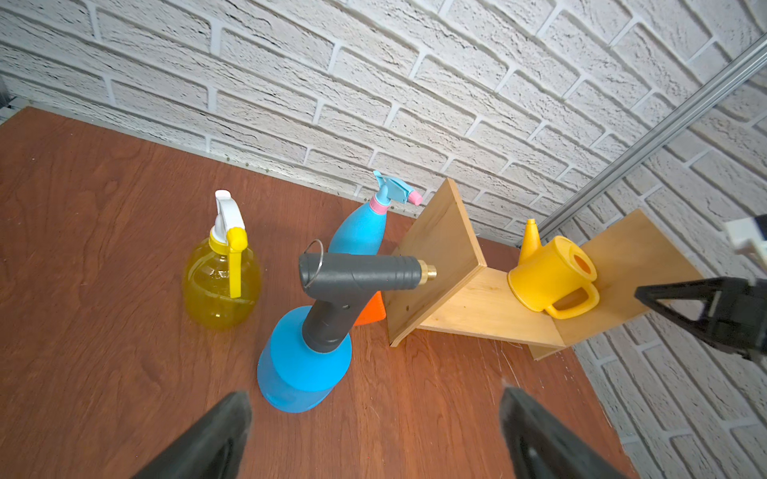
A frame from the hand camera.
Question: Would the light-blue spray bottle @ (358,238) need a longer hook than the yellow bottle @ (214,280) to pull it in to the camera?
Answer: Yes

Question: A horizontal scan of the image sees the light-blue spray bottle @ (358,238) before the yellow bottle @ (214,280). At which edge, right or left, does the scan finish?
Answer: Left

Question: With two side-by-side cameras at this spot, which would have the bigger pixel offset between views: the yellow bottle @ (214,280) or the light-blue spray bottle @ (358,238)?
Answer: The yellow bottle

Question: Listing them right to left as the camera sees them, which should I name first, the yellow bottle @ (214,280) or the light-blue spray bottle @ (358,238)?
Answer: The light-blue spray bottle

